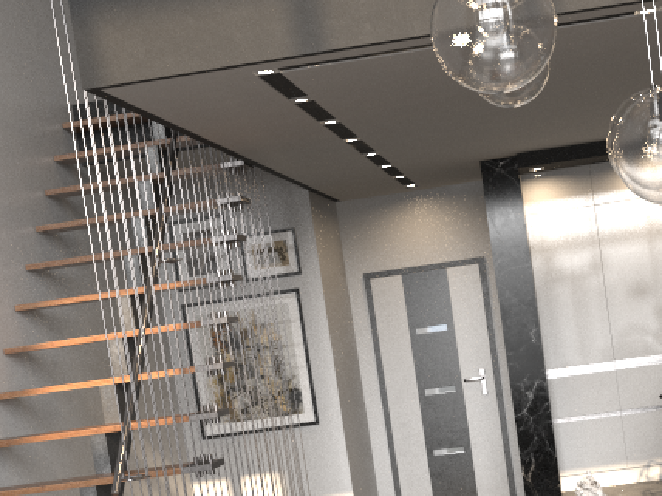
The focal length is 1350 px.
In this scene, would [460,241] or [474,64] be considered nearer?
[474,64]

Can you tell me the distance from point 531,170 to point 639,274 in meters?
1.07

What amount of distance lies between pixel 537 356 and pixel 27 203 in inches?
142

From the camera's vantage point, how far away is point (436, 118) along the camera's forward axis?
721 cm

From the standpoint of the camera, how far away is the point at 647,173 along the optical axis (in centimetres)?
271

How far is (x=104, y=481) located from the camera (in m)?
6.23

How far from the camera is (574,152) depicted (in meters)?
9.23

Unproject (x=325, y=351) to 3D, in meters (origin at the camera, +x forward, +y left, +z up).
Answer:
(9.79, 0.04, -0.75)

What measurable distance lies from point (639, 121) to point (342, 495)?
733cm

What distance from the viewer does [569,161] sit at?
9.29m

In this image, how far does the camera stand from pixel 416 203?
35.8ft

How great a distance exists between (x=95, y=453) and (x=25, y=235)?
1.66 m

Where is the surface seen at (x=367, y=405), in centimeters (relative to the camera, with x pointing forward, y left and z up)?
(1093, -29, -127)

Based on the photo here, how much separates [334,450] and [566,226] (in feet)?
7.60

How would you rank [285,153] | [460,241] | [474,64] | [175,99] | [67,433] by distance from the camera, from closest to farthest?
1. [474,64]
2. [175,99]
3. [67,433]
4. [285,153]
5. [460,241]

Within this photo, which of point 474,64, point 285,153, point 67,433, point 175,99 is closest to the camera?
point 474,64

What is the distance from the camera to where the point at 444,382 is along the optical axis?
1081 cm

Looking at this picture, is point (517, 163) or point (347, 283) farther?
point (347, 283)

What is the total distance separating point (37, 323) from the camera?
7.62 m

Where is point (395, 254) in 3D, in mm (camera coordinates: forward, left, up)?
(10941, -517, -56)

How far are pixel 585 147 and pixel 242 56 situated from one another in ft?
14.7

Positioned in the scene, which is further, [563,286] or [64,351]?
[563,286]

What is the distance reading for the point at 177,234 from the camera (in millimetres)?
9987
